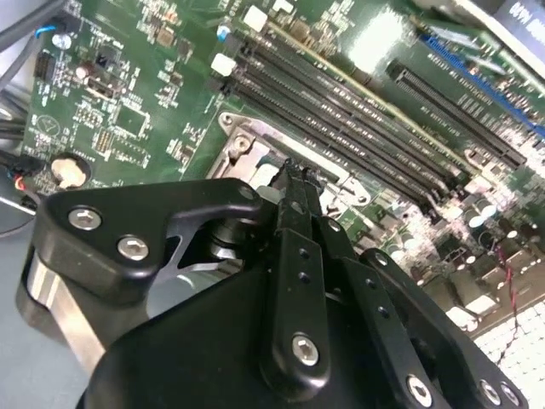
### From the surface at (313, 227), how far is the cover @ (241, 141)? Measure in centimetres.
8.0 cm.

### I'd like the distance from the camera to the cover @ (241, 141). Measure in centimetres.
18.2 cm.

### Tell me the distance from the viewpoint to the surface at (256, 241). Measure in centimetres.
11.2 cm.

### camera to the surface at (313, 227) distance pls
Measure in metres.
0.122 m.

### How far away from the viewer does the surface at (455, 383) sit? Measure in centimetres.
8.2 cm.

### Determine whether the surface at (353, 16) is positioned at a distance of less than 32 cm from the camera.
Yes.

